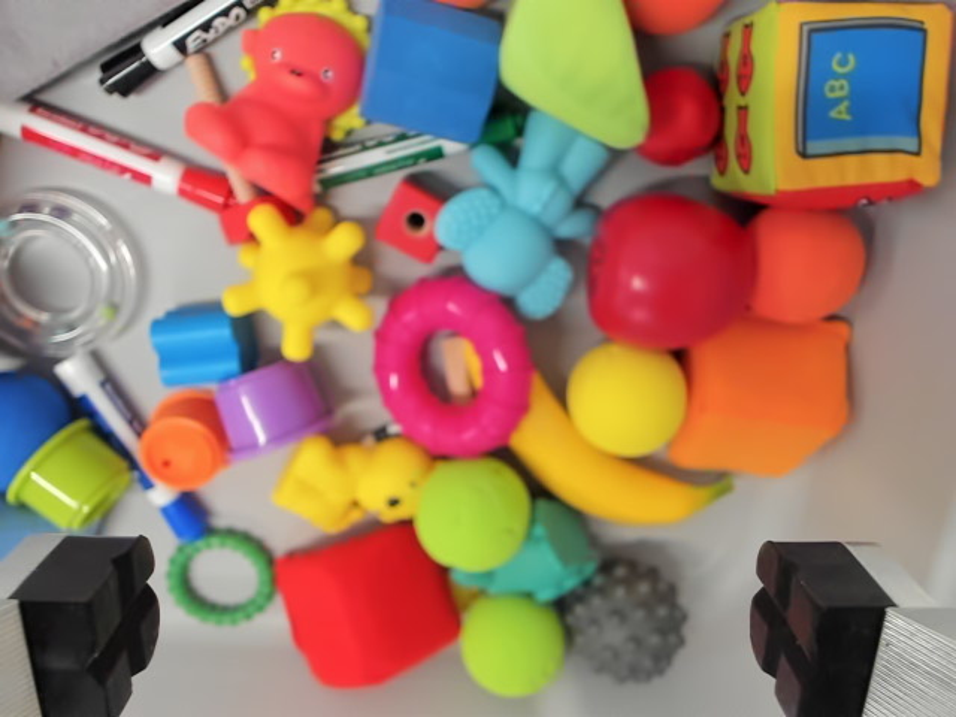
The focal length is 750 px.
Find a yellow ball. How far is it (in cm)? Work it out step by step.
Pixel: (626, 399)
Opposite edges: (566, 389), (685, 412)
Apparent size = sqrt((685 - 566)^2 + (412 - 389)^2) = 121 px
True size: about 6.1 cm
Distance = focal length * true size / apparent size = 750 * 6.1 / 121 = 37.8 cm
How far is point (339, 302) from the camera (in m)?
0.369
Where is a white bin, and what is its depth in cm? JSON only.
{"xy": [898, 493], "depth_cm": 37.0}
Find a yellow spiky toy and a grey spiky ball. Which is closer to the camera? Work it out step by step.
Yellow spiky toy: at (303, 275), depth: about 35.4 cm
Grey spiky ball: at (628, 620), depth: about 41.3 cm
Comparison: 35.4 < 41.3
Closer to the camera: yellow spiky toy
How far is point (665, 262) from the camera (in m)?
0.345
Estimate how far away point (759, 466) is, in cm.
42.1
